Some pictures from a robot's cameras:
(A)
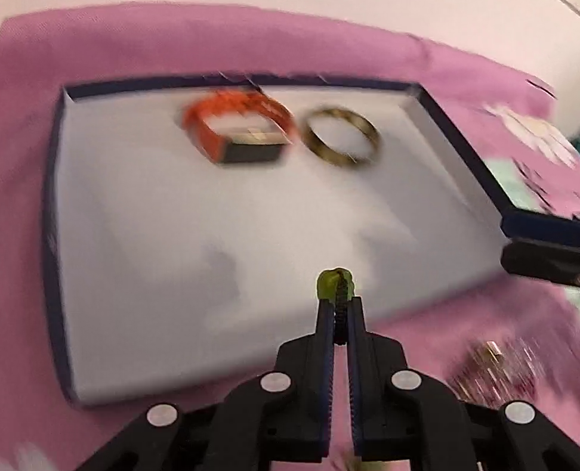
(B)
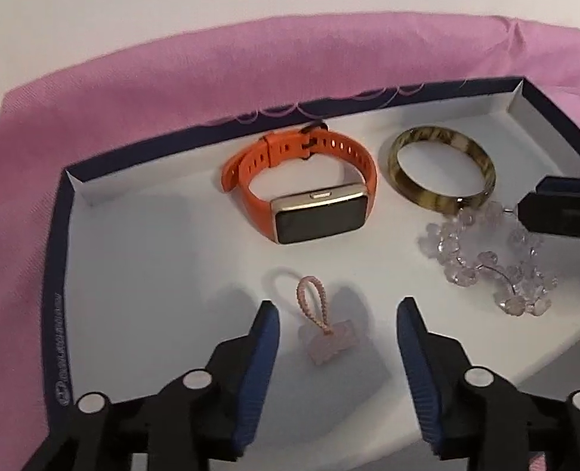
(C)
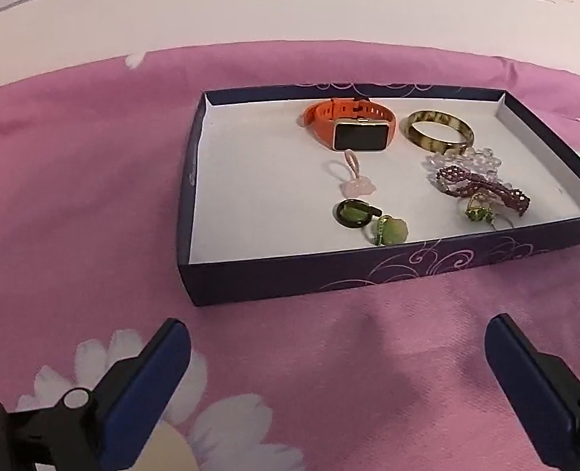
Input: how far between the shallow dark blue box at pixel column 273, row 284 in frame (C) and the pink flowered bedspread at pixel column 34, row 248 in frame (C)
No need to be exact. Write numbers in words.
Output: Seven inches.
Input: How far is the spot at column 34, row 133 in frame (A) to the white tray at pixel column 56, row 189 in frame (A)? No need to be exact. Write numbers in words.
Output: Three inches.
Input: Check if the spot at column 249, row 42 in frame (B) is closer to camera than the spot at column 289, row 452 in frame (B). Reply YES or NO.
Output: NO.
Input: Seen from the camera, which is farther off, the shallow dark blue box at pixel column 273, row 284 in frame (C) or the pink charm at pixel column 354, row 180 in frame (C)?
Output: The pink charm.
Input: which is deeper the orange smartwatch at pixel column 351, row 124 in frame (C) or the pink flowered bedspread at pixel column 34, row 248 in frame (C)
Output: The orange smartwatch.
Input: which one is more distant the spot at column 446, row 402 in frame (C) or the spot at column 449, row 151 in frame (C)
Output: The spot at column 449, row 151 in frame (C).
